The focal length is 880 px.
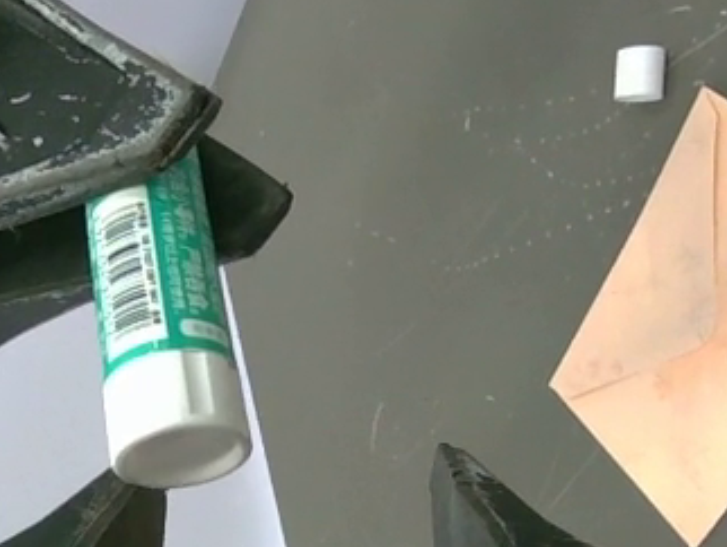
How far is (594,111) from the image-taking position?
44.3 centimetres

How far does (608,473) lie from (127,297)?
1.158 feet

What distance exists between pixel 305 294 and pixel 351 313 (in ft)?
0.260

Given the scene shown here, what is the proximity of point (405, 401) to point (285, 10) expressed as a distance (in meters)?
0.367

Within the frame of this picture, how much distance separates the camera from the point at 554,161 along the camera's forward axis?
0.466 m

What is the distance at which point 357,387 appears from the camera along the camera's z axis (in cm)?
64.6

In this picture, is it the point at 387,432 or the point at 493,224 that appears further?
the point at 387,432

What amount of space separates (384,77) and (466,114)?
10.1 centimetres

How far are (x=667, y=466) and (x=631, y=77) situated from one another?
0.561 ft

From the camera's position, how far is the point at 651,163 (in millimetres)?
411

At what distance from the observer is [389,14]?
61.5cm

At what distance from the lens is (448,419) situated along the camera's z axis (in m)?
0.545

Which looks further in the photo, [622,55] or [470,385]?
[470,385]

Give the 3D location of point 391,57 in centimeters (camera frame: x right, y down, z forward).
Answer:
(1.8, -14.3, 61.1)

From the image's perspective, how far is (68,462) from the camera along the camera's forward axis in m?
0.752

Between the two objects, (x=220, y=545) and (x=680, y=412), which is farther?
(x=220, y=545)

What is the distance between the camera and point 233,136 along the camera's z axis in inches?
34.33

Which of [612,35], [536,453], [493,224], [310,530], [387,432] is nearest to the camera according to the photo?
[612,35]

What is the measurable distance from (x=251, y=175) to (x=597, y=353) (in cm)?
31.8

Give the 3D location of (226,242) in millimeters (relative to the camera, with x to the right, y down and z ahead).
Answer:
(-23, -5, 146)

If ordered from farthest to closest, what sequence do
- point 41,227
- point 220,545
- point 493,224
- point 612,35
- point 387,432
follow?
1. point 220,545
2. point 387,432
3. point 493,224
4. point 612,35
5. point 41,227

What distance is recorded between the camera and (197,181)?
0.139 m

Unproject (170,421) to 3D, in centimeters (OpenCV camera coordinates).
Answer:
(-2.5, 1.9, 11.1)
